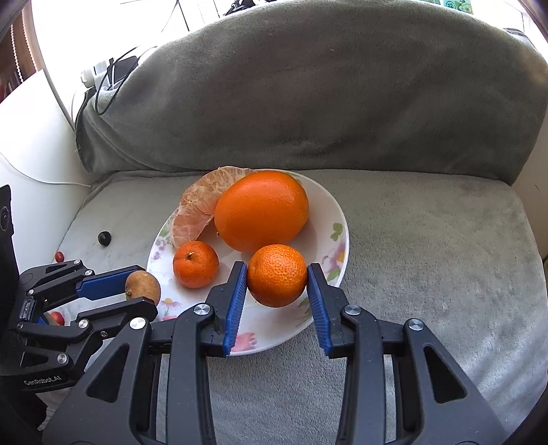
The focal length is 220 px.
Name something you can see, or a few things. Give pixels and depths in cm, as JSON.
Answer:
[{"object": "floral white plate", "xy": [338, 217], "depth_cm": 16.3}, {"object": "small mandarin", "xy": [196, 268], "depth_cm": 16.2}, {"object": "brown fruit", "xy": [143, 289], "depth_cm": 11.3}]

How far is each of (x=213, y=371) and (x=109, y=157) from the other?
0.448 meters

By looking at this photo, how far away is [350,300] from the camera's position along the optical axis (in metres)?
0.148

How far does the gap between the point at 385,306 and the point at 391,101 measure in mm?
179

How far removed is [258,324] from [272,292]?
0.047m

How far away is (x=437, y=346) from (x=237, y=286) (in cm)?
9.0

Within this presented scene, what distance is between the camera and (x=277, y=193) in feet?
0.495

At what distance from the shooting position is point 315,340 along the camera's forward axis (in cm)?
13.6

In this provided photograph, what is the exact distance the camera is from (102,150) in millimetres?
338

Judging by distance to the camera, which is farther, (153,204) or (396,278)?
(153,204)

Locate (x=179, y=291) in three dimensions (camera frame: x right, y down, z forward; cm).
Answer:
(-8.3, 6.1, 17.0)

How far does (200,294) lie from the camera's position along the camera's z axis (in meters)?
0.172

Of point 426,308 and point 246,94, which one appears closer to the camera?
point 426,308

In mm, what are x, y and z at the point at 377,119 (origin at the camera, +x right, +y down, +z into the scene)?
(103, -101, 179)

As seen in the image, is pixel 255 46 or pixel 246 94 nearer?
pixel 255 46

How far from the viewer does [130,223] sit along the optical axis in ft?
0.927

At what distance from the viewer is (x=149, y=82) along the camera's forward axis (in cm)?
18.4

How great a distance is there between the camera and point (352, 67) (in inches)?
5.70
